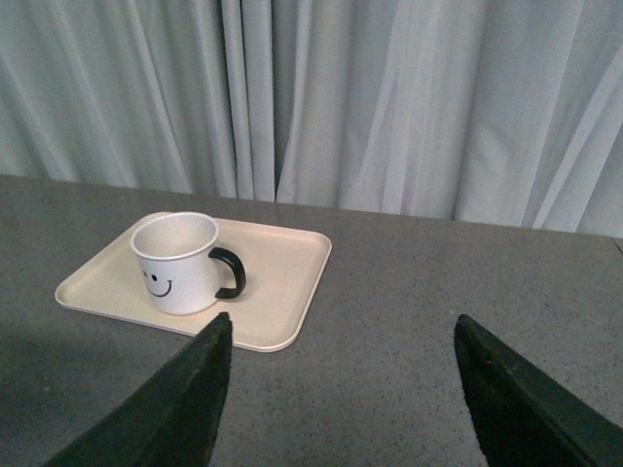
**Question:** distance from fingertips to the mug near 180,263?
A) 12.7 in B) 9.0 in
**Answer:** A) 12.7 in

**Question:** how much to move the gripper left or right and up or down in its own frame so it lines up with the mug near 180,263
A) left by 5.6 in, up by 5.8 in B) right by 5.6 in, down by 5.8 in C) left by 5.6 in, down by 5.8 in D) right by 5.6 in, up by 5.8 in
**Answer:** C) left by 5.6 in, down by 5.8 in

